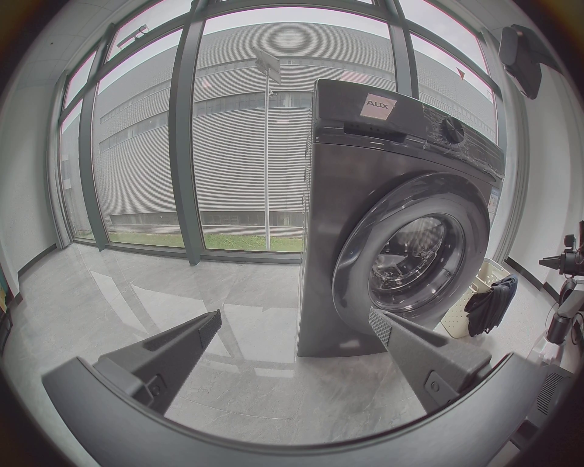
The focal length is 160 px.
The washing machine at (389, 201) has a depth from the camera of 25.8 centimetres.
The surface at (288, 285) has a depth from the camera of 95.1 centimetres.
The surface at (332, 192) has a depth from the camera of 27.8 centimetres.
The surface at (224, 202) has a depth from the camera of 106.4 centimetres.
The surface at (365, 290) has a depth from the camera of 34.7 centimetres.
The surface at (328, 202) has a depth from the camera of 28.6 centimetres.
